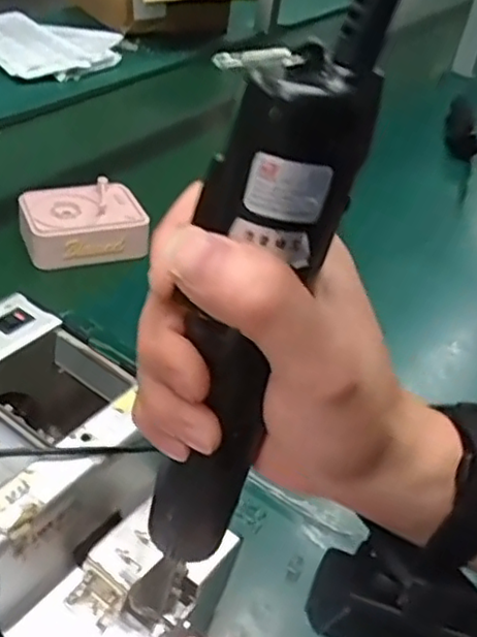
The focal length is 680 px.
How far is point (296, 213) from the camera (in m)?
0.24
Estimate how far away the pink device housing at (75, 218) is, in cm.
73.6
